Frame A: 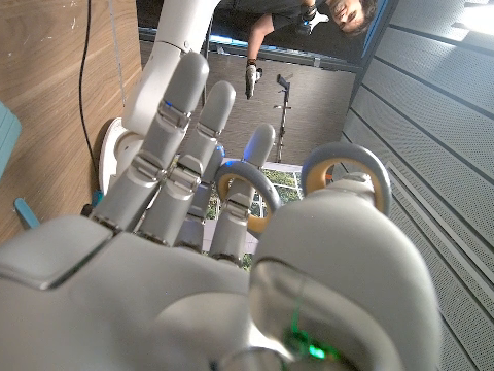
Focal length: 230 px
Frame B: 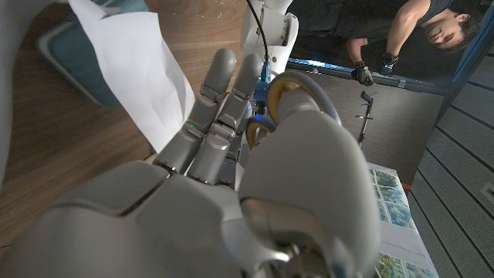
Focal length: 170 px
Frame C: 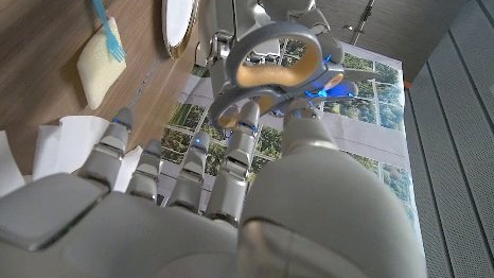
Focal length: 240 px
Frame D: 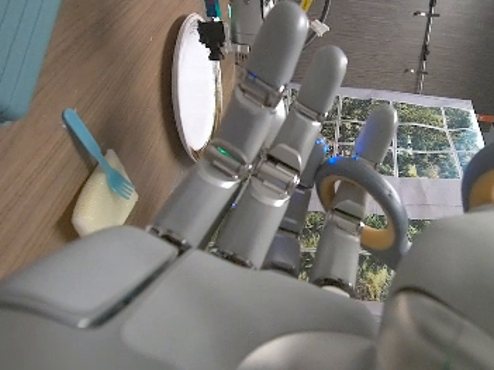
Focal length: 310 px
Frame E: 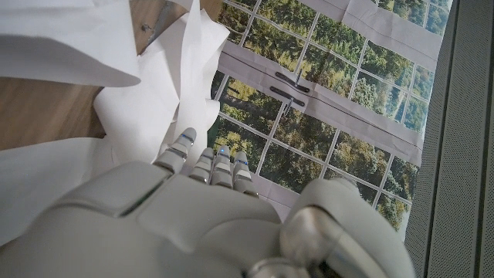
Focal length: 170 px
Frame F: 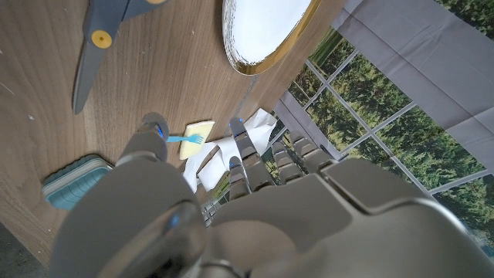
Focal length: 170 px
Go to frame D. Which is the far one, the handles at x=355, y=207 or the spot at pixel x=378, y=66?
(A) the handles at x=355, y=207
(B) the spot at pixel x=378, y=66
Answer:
(B) the spot at pixel x=378, y=66
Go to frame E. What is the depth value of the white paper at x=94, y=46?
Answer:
0.3 feet.
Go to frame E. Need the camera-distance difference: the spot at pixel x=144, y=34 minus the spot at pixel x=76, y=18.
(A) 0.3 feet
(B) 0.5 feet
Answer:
(B) 0.5 feet
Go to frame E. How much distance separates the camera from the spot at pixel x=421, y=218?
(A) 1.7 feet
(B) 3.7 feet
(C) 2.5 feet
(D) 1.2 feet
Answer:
(B) 3.7 feet
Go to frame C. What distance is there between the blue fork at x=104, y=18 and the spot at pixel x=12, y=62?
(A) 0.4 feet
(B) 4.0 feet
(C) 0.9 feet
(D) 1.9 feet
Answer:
(A) 0.4 feet
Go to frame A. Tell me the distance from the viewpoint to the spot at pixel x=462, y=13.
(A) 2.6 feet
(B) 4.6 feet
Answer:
(B) 4.6 feet
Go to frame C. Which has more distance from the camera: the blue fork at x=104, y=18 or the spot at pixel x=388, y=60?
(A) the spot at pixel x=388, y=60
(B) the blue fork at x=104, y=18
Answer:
(A) the spot at pixel x=388, y=60
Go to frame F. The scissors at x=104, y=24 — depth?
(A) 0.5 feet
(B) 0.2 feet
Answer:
(A) 0.5 feet
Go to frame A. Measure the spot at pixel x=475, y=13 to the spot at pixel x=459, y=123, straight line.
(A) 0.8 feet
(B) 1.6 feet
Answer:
(B) 1.6 feet
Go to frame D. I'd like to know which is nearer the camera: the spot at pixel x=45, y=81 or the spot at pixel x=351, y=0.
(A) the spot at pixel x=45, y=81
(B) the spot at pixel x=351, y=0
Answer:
(A) the spot at pixel x=45, y=81
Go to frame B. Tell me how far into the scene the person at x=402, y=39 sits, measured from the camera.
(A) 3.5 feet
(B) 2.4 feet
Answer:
(A) 3.5 feet
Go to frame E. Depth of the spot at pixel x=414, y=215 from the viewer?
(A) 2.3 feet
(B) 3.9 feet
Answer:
(B) 3.9 feet
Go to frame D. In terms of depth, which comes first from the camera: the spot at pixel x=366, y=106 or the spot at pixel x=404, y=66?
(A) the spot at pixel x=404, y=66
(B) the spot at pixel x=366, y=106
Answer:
(B) the spot at pixel x=366, y=106
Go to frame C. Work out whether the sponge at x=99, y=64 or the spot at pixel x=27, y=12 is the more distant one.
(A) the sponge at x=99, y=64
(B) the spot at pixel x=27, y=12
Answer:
(A) the sponge at x=99, y=64
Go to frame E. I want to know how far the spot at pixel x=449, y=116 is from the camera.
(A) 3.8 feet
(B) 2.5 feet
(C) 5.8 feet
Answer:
(A) 3.8 feet
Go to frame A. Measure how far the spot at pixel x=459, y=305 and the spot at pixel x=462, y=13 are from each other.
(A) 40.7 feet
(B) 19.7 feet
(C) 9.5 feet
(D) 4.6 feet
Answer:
(D) 4.6 feet
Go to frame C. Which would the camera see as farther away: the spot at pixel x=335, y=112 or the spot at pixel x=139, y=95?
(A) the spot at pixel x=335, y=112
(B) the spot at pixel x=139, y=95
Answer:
(A) the spot at pixel x=335, y=112
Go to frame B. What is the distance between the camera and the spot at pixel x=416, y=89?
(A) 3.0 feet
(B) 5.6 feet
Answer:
(B) 5.6 feet
